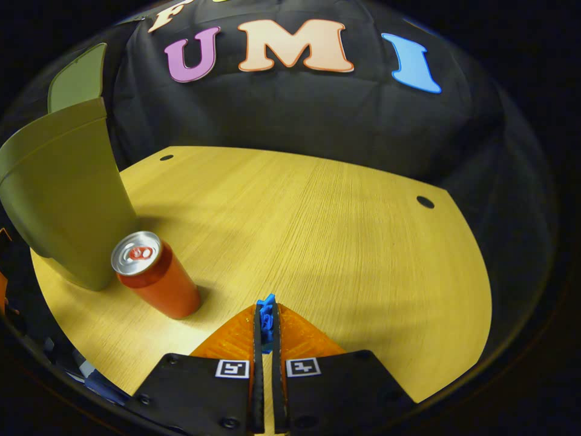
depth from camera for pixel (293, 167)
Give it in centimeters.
It's about 56 cm away.
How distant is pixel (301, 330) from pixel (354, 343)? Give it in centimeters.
Roughly 13 cm in a straight line.
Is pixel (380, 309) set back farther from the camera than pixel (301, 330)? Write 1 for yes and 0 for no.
1
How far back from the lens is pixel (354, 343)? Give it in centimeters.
Maybe 17 cm.
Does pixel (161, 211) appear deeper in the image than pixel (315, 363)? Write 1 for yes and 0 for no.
1
